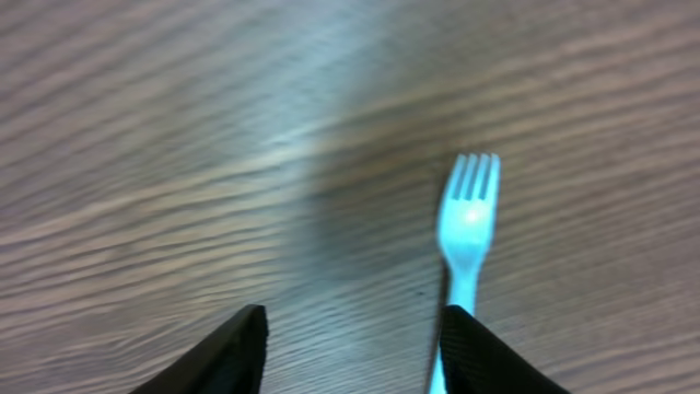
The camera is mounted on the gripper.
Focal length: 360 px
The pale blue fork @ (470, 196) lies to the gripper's right.
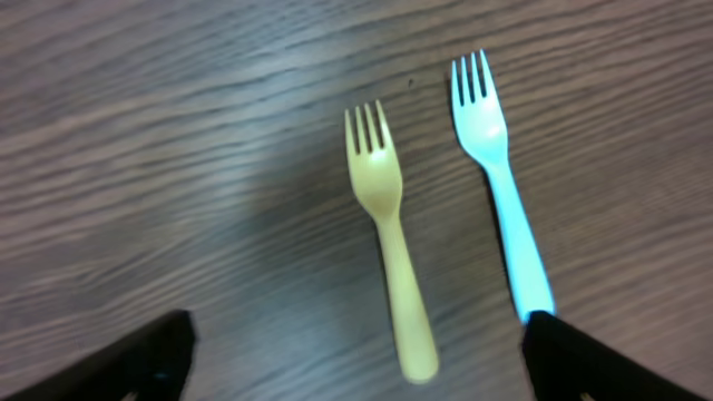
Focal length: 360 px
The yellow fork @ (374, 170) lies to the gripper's right.
